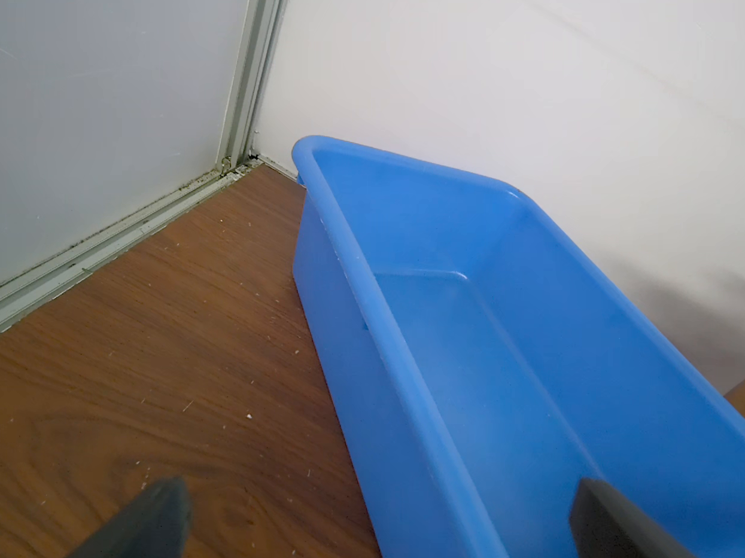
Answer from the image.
the storage box at (667, 366) left/right of gripper: right
the storage box at (667, 366) axial distance ahead of gripper: 0.21 m
